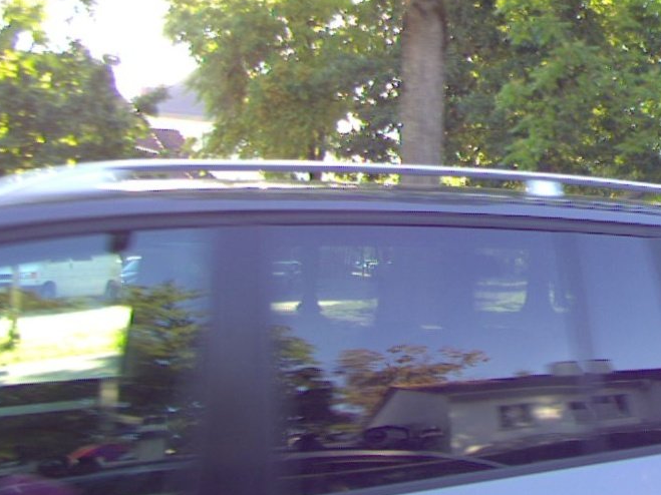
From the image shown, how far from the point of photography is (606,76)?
15.2 m

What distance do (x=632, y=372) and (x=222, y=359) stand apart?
923 millimetres

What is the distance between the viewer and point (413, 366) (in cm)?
276

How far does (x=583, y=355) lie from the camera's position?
2.00 meters

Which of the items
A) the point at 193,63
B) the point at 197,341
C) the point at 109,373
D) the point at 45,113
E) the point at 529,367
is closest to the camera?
the point at 197,341

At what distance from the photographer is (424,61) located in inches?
394

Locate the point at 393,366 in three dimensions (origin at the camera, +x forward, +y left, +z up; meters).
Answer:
(2.89, -0.19, -0.33)

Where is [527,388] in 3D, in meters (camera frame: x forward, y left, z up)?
(2.11, -0.43, -0.29)

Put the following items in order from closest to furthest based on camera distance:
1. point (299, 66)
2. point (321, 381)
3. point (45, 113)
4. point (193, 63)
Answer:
point (321, 381) < point (45, 113) < point (299, 66) < point (193, 63)

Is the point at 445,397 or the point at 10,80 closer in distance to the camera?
the point at 445,397

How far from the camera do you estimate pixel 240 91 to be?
88.6 ft

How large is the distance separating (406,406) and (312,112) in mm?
22152

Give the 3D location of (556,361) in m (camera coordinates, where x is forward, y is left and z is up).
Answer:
(2.08, -0.48, -0.24)

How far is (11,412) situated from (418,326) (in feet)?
3.97

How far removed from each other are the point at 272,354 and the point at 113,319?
1240 millimetres

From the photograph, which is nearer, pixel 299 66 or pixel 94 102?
pixel 94 102

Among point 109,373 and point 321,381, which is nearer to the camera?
point 109,373

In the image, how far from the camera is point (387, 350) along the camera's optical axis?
2.93m

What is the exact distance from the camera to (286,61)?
2402 cm

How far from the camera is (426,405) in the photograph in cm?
282

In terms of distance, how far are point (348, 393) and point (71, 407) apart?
813 millimetres

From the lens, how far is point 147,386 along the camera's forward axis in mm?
2920

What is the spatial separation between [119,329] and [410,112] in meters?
7.31
